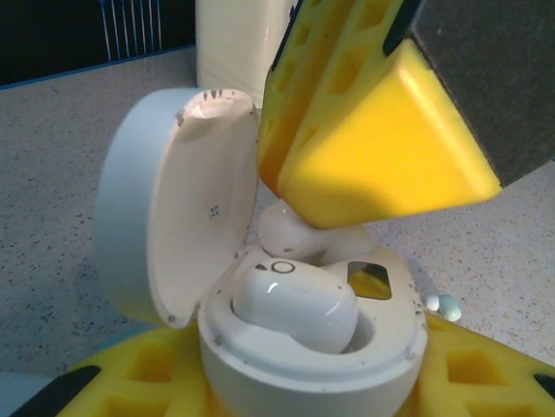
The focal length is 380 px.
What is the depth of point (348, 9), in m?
0.088
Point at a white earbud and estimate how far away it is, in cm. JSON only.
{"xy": [291, 297], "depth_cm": 5.7}
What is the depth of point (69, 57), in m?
0.548
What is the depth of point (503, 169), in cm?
6.8
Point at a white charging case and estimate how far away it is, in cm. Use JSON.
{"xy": [179, 183], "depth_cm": 5.7}
